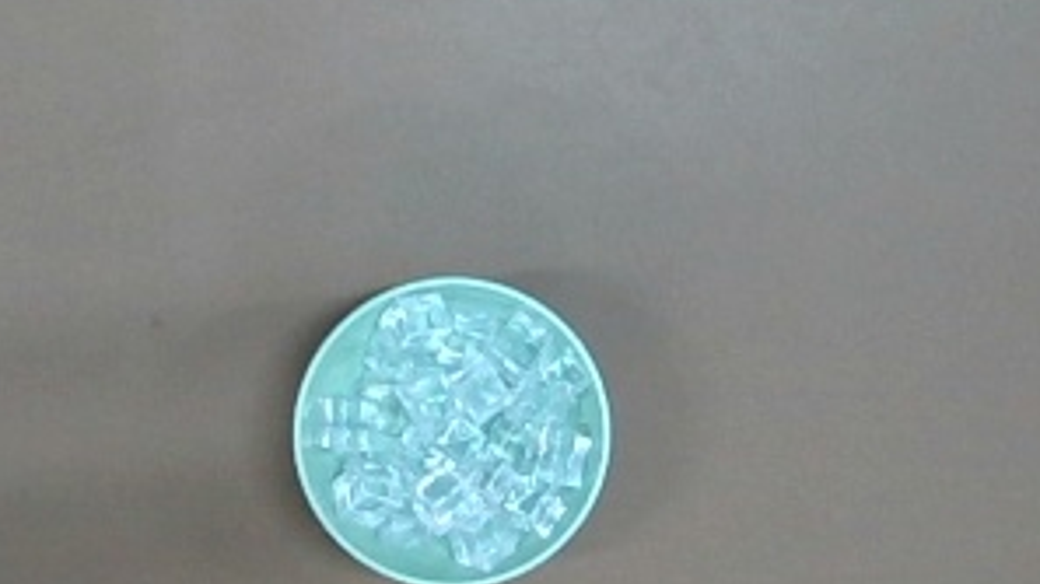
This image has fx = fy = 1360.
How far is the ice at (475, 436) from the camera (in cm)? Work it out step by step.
Real size ≈ 11.5 cm
Opposite edges: (327, 399), (588, 464)
Size in pixels = √((588 - 327)² + (464 - 399)²) = 269 px
Distance from the camera = focal length · real size / size in pixels = 1360 · 11.5 / 269 = 58.1 cm
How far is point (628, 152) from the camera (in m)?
0.615
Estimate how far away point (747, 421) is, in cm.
62.4
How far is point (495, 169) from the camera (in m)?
0.615
